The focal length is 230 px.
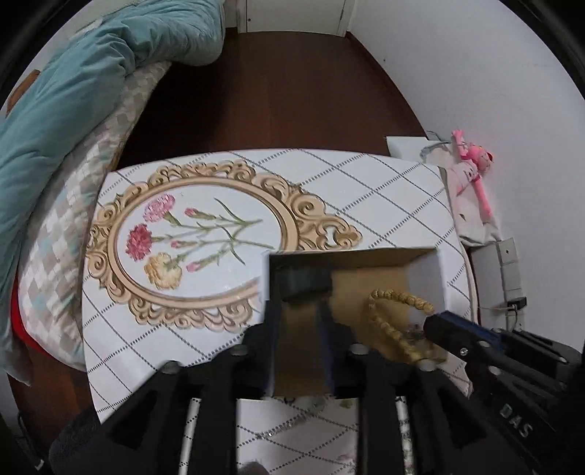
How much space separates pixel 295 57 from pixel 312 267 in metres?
1.540

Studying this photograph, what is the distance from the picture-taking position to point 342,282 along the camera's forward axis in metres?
0.248

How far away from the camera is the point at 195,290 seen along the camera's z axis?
0.232 meters

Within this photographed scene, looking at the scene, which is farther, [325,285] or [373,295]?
[373,295]

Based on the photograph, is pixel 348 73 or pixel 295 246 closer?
pixel 295 246

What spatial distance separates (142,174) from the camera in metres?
0.264

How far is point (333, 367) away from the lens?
74 mm

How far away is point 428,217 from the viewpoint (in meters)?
0.289

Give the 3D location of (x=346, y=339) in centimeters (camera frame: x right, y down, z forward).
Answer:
(2.2, 4.0, 9.0)

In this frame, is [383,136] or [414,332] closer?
[414,332]

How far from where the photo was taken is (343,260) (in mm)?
219

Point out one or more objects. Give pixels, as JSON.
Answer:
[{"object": "teal quilt", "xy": [73, 102]}, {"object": "bracelet", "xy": [388, 322]}]

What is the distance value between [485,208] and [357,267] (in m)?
0.673

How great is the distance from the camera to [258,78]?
972mm

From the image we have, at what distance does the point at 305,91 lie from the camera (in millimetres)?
961

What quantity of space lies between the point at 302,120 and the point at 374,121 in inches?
14.77

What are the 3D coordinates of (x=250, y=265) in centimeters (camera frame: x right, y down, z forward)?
(-4.9, 1.9, 24.6)

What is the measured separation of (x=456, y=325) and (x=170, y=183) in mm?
340
